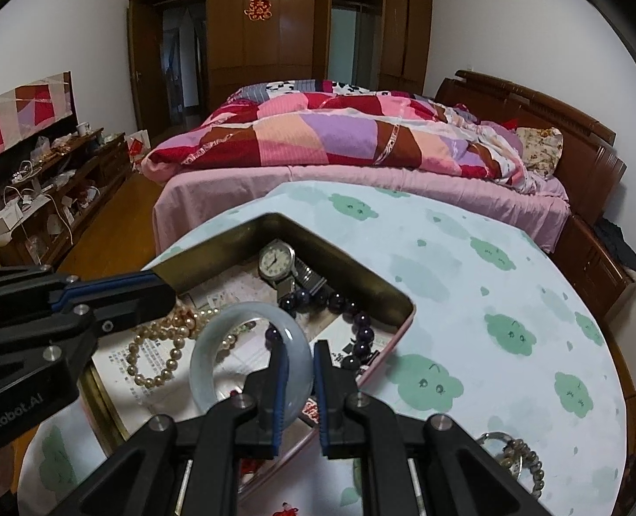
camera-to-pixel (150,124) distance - 264.1 cm.
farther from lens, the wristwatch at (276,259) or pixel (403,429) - The wristwatch at (276,259).
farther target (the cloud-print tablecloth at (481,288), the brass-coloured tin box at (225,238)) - The cloud-print tablecloth.
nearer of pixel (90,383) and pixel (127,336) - Pixel (90,383).
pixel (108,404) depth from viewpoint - 11.4 cm.
